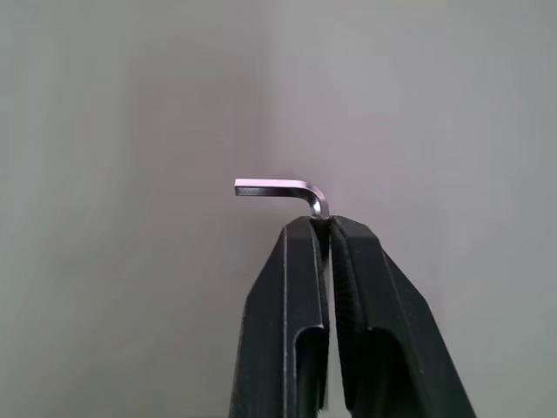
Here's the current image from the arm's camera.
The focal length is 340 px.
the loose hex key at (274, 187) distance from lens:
0.094 meters
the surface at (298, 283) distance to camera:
0.066 meters
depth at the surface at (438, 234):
0.110 meters
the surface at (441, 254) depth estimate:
0.109 meters
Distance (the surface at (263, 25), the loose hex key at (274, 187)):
0.062 meters
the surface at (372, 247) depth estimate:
0.075 meters
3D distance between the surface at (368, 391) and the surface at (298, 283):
0.024 meters
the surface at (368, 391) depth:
0.063 meters
